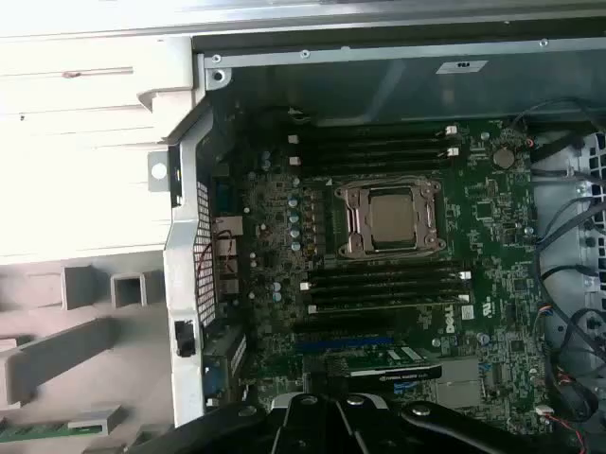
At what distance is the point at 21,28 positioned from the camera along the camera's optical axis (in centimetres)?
37.7

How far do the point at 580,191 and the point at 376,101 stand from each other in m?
0.237

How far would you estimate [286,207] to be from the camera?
357mm

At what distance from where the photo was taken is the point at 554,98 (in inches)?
12.62

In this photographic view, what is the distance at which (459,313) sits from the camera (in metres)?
0.358

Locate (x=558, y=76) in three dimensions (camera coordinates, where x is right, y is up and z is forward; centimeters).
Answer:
(18.9, 11.5, 27.2)

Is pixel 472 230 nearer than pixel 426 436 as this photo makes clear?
No

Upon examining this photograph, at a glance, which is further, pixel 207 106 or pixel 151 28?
pixel 151 28

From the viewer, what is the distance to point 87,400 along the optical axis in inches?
14.11

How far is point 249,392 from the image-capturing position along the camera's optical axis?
35.0cm

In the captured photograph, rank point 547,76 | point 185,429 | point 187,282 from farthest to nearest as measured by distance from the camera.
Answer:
1. point 547,76
2. point 187,282
3. point 185,429

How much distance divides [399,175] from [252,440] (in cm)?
30.2

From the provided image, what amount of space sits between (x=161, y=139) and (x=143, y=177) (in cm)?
17.9

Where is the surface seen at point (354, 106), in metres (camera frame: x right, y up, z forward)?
(0.045, 0.107, 0.316)

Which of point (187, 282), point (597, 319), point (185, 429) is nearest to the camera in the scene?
point (185, 429)

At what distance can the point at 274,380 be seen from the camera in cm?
35.0

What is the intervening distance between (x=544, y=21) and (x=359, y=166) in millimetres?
178

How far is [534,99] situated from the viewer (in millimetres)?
323

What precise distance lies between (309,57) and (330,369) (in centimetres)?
16.7

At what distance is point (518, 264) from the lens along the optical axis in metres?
0.361

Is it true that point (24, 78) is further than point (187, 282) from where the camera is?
Yes

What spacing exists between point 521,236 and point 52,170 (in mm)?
469

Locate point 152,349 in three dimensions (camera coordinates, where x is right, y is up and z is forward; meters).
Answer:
(-0.144, -0.114, 0.363)
